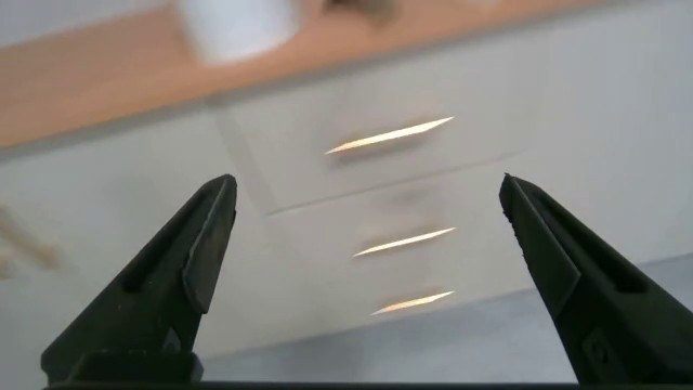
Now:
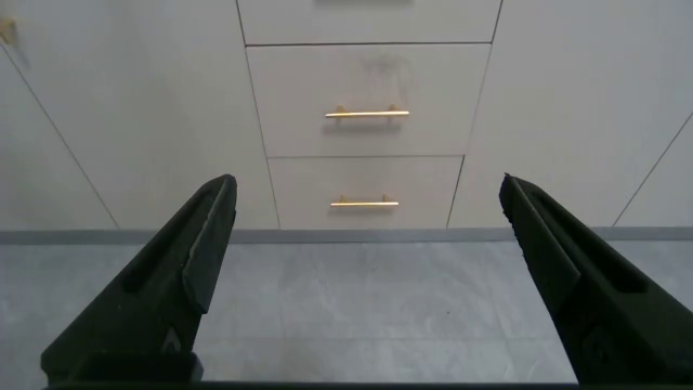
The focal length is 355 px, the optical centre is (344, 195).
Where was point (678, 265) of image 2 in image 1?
out of view
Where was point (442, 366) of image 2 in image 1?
out of view
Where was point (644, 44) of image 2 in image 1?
[684, 132]
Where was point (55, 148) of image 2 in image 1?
hidden
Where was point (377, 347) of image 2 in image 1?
out of view
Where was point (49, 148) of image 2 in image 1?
hidden
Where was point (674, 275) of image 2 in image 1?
out of view
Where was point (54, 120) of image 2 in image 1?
hidden
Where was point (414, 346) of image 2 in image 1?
out of view
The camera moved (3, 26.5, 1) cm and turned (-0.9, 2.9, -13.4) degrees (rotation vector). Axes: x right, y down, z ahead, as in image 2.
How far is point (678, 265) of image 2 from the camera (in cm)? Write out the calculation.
Same point in image 1: out of view, so can't triangulate
Depth ≈ 84.2 cm
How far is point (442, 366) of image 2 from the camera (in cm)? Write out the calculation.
Same point in image 1: out of view, so can't triangulate
Depth ≈ 69.0 cm
